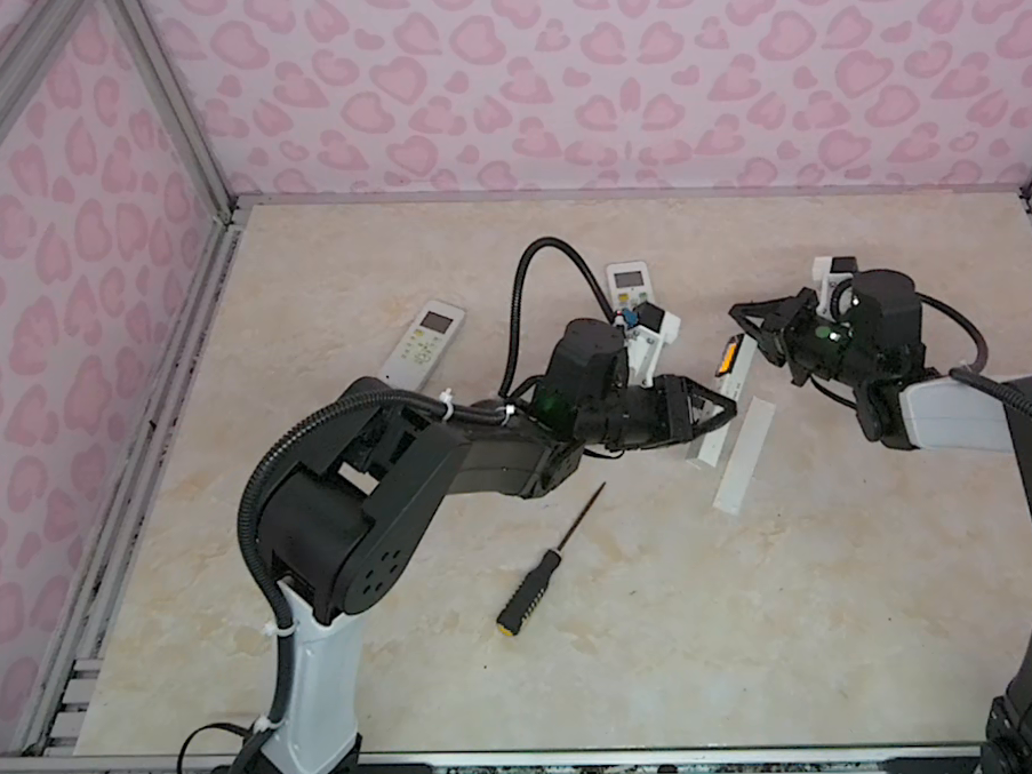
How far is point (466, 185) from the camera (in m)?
1.249
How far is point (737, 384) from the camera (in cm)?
91.1
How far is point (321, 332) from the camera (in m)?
1.078
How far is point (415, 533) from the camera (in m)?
0.550
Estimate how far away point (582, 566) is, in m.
0.889
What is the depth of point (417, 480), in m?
0.531
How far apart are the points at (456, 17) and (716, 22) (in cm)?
32.1
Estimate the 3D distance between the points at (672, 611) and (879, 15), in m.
0.740
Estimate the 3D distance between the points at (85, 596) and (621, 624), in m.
0.575
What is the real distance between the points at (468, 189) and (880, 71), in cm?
58.9
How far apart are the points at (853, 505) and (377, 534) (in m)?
0.601
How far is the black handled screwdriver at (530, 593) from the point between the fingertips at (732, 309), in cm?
37.9
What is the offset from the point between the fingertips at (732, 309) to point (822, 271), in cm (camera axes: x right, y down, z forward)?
9.5, -4.3, -3.3
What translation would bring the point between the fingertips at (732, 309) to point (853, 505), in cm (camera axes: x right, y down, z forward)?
12.5, 21.3, -4.6
